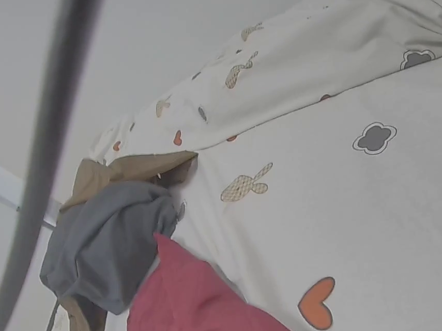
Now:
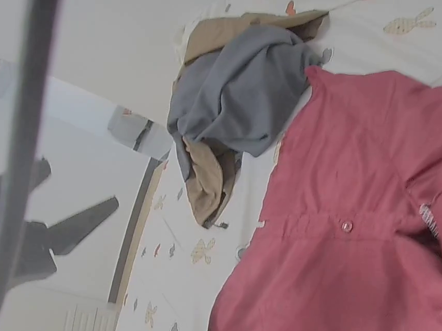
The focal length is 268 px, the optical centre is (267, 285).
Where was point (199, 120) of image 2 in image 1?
[62, 280]
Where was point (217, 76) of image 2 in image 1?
[74, 239]
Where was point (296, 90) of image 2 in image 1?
[148, 254]
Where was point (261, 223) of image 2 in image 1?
out of view
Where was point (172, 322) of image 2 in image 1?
out of view
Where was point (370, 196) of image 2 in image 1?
out of view
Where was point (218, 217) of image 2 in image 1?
out of view
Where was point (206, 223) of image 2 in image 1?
out of view
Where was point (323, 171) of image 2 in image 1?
out of view
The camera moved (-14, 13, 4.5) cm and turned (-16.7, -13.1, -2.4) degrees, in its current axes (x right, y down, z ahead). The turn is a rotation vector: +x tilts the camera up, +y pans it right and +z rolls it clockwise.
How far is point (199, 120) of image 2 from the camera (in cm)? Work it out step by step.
Same point in image 1: (62, 280)
Lens distortion: too large to triangulate
Depth by eye ≈ 39.1 cm
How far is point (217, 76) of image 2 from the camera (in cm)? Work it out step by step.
Same point in image 1: (74, 239)
Lens distortion: too large to triangulate
Depth by eye ≈ 34.9 cm
